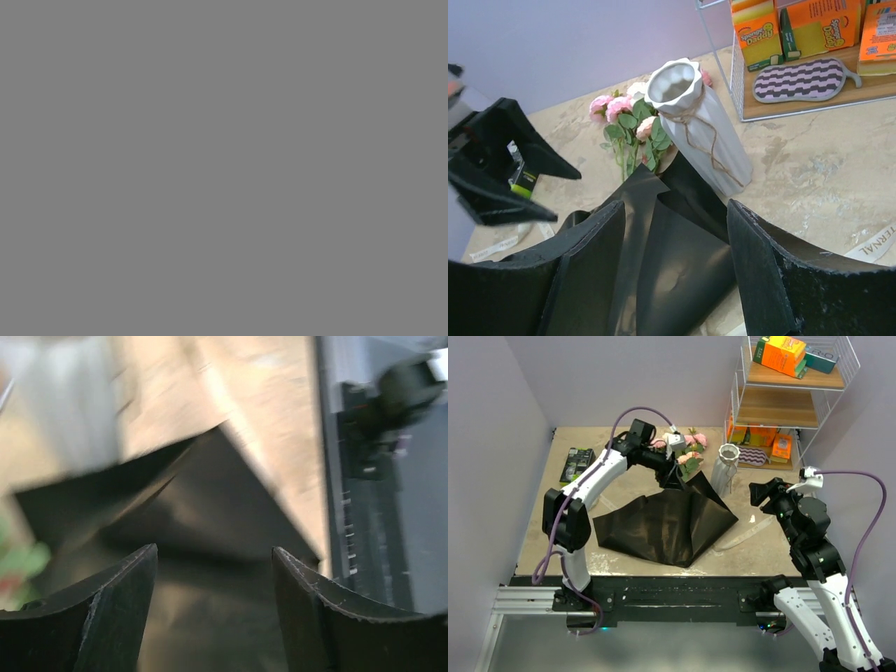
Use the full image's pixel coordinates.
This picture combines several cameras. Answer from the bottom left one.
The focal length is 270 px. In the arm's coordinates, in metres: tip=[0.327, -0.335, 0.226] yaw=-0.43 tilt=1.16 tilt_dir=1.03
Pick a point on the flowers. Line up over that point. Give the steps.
Flowers: at (21, 563)
Spot straight below the gripper: (177, 574)
Gap right in the picture ≈ -0.152 m
Gap up in the picture ≈ 0.004 m
Picture right, in the arm's axes = (cos(yaw), sin(yaw)) = (cos(-0.43), sin(-0.43)) = (0.909, -0.417)
Picture up, in the arm's axes = (-sin(yaw), cos(yaw)) = (0.417, 0.909)
Move = gap right · picture right + gap up · picture up = -0.152 · (0.909, -0.417) + 0.004 · (0.417, 0.909) = (-0.137, 0.067) m
New position = tip + move = (0.327, -0.335) + (-0.137, 0.067) = (0.190, -0.268) m
Distance to move = √((-0.137)² + 0.067²) = 0.153 m
Already lined up (within 0.02 m)? 0.153 ≥ 0.02, so no
